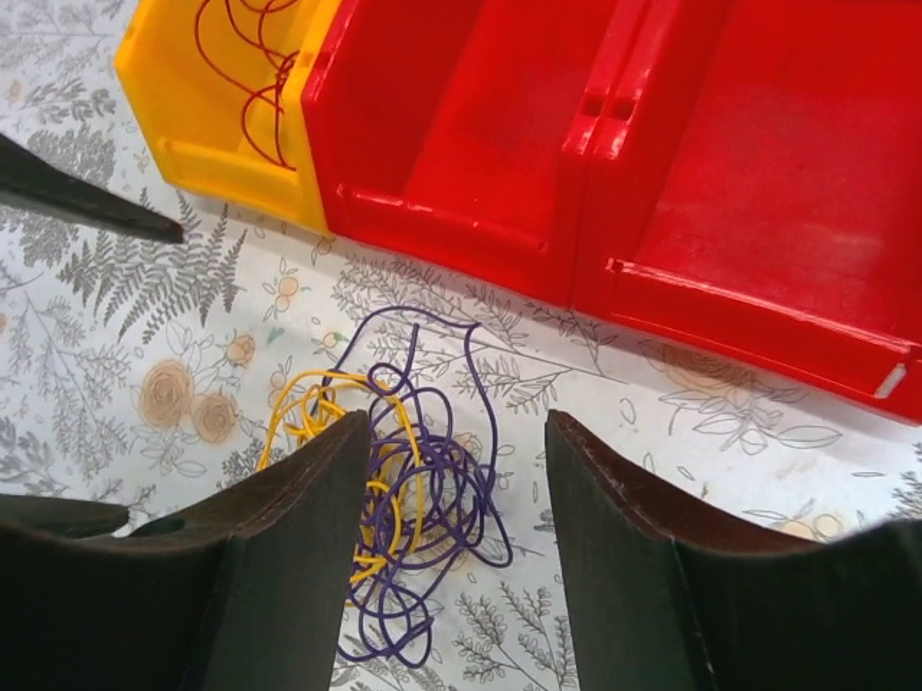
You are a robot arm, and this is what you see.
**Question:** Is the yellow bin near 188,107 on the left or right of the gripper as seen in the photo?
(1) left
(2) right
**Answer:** 1

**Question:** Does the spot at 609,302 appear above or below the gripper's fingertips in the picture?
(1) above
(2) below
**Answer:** 1

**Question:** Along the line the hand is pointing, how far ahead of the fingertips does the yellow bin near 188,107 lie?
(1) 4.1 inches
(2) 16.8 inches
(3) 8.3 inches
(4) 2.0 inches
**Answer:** 3

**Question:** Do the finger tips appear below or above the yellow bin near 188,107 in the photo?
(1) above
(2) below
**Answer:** 2

